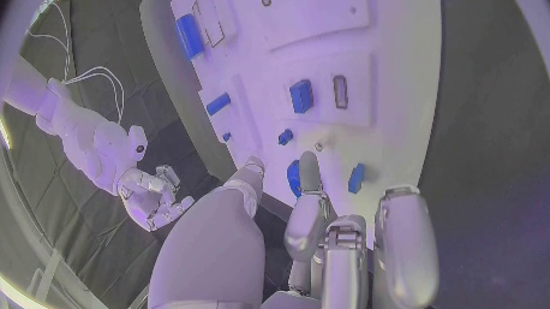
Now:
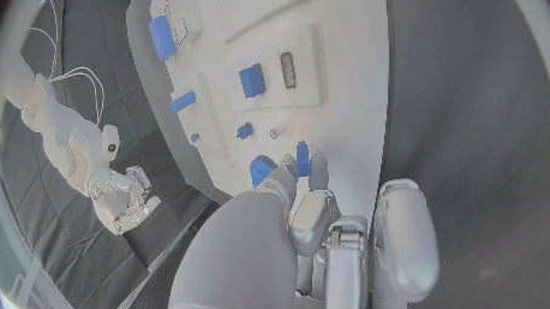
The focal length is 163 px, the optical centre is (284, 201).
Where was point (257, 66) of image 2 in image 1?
[307, 82]
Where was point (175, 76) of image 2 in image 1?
[204, 75]
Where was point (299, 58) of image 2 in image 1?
[354, 83]
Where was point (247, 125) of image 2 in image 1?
[287, 132]
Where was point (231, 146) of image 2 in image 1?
[266, 148]
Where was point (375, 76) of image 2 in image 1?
[423, 112]
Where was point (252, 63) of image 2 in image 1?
[301, 78]
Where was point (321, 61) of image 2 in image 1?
[374, 89]
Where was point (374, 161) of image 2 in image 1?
[413, 182]
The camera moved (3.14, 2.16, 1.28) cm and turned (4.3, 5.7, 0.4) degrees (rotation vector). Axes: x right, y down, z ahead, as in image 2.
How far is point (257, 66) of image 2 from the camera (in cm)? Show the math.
Match in image 1: (307, 82)
Lens distortion: too large to triangulate
Estimated depth ≈ 12.8 cm
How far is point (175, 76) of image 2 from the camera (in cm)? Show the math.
Match in image 1: (204, 75)
Lens distortion: too large to triangulate
Estimated depth ≈ 24.4 cm
